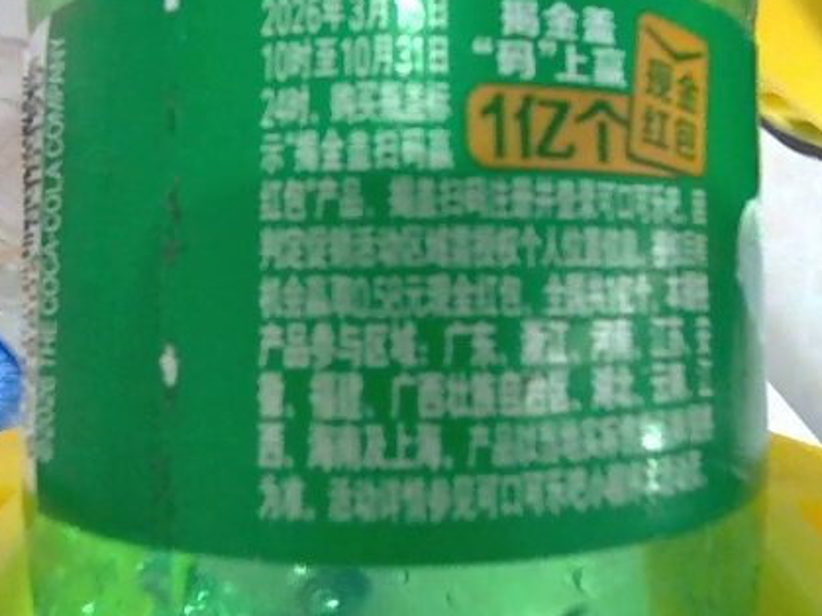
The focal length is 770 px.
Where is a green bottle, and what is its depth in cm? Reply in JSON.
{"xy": [391, 169], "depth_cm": 5.4}
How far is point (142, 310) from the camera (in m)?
0.056
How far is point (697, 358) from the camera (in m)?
0.061
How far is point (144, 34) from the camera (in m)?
0.058
